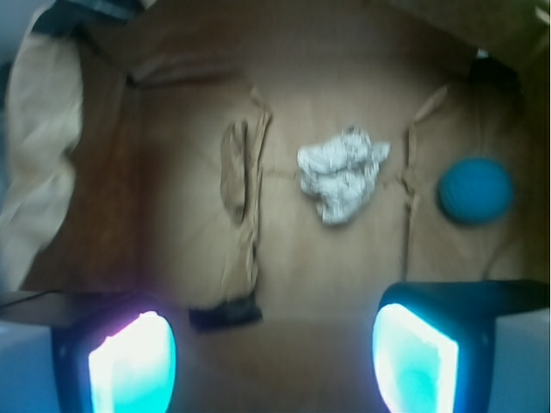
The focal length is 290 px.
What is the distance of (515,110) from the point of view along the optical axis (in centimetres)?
16.5

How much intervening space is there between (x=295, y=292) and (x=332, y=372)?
0.060 m

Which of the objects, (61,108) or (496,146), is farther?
(496,146)

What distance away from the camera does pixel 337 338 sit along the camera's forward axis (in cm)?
18.8

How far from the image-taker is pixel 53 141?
0.316 ft

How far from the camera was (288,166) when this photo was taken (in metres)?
0.193

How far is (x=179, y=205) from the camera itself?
0.643 ft

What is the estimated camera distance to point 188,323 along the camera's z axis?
19.5 centimetres

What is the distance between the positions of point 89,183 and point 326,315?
0.176m

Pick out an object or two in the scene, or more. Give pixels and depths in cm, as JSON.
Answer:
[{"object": "teal ball", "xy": [475, 189], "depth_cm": 15.5}, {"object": "wood chip", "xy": [235, 169], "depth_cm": 17.3}, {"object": "paper wad", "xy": [343, 171], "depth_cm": 15.3}]

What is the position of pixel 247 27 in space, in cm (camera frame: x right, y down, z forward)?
(-0.9, -11.7, 17.6)

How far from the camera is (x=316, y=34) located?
18.2 cm

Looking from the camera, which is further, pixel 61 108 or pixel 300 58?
pixel 300 58

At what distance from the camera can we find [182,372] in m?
0.195

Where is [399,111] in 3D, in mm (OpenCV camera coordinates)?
(92, -67, 187)

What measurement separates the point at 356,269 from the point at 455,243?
6.8cm

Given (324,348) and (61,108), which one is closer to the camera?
(61,108)

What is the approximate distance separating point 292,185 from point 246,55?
93mm
